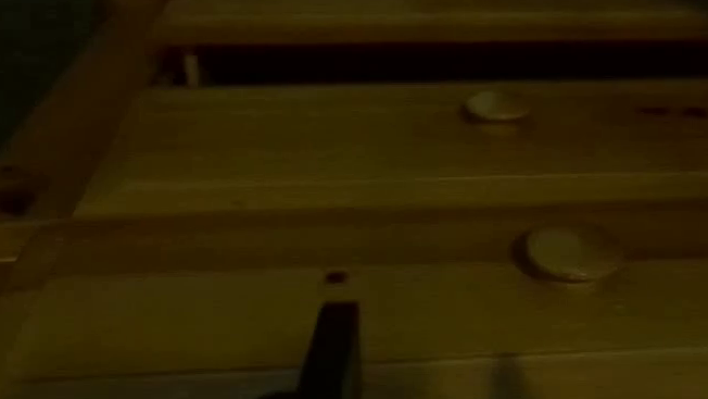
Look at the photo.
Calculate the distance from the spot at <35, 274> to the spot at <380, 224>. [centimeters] 17.0 cm.
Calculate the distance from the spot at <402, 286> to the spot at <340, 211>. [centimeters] 9.8 cm.
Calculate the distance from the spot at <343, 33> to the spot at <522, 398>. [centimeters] 43.6 cm.
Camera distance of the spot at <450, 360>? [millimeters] 320 mm.
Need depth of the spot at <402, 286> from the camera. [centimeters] 36.3 cm.
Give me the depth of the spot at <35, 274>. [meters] 0.396 m.
